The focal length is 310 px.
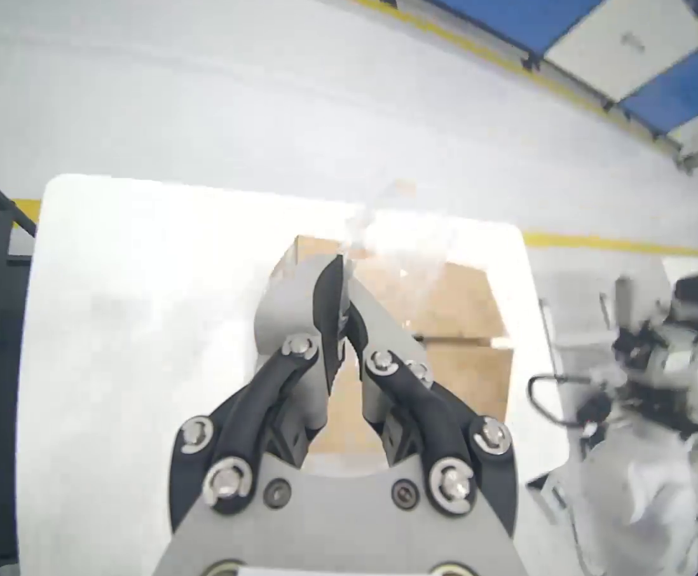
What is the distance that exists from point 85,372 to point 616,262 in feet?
10.380

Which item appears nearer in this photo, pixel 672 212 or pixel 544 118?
pixel 544 118

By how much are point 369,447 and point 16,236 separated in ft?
3.661

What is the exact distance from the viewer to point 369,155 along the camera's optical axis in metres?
1.477

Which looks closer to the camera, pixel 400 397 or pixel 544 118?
pixel 400 397

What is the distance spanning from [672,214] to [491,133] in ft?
10.405

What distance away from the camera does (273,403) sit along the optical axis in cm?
7.9

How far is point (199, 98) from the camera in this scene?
1163mm

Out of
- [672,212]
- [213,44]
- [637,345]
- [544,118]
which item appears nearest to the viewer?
[637,345]

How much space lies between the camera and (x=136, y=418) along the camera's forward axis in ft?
1.263

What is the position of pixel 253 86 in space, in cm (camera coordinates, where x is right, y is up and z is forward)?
(-42.1, 89.3, 128.6)

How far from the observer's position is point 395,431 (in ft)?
0.280

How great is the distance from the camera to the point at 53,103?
0.929m

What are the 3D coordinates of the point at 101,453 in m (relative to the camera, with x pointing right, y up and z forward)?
(-0.312, -0.209, 0.362)

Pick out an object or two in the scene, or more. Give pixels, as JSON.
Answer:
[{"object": "clear plastic film", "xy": [400, 243]}]

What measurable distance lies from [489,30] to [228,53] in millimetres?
2069

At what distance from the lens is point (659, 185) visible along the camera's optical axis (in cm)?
334.6

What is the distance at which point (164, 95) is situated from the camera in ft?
3.619
